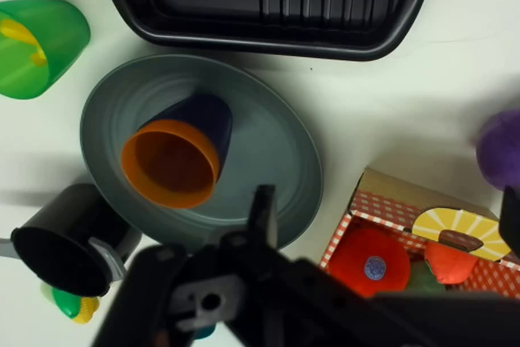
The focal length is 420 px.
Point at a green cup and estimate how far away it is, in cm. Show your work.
Location: (8, 40)
Edge pixels: (17, 0), (31, 98)
Size in the image = √((31 − 17)² + (98 − 0)²) = 99 px
Physical size ≈ 7.8 cm
Distance = focal length × physical size ÷ size in the image = 420 × 7.8 ÷ 99 = 33.1 cm
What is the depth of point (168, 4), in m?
0.37
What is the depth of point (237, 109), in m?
0.41
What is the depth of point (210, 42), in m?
0.35
